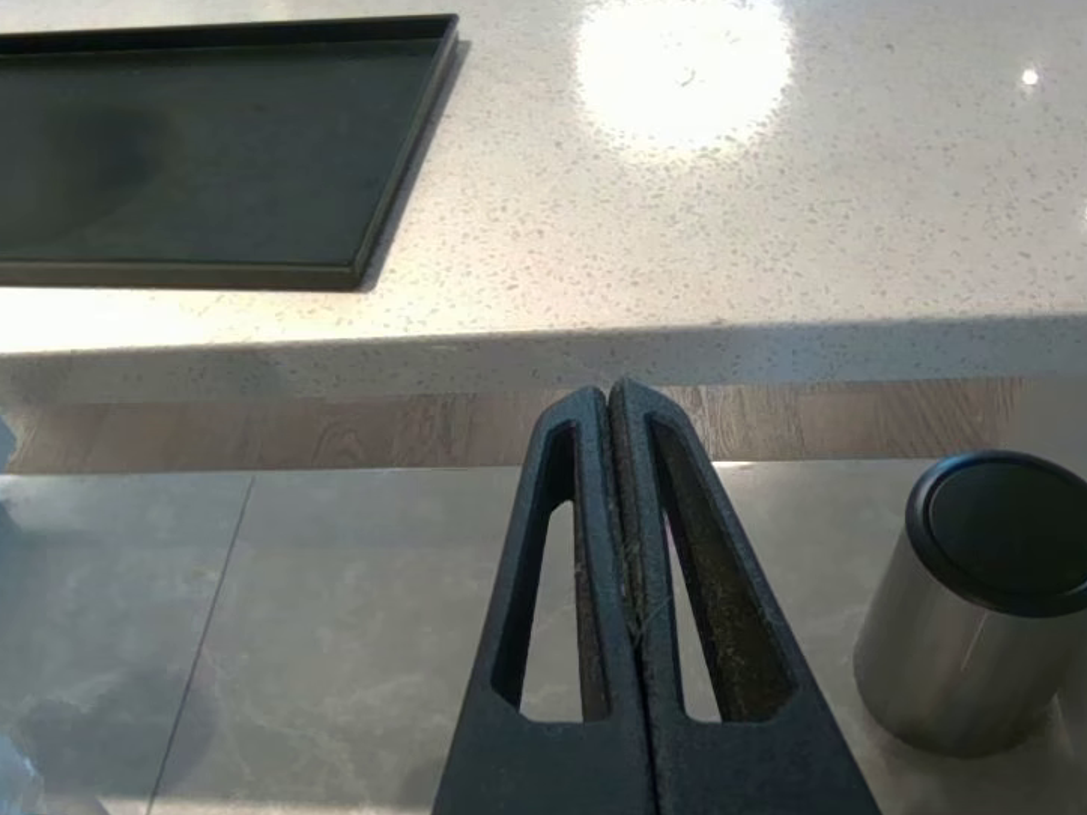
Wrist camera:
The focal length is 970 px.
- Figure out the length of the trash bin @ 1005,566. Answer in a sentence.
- It measures roughly 346 mm.
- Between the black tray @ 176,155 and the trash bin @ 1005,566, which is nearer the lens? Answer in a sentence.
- The black tray is the nearer one.
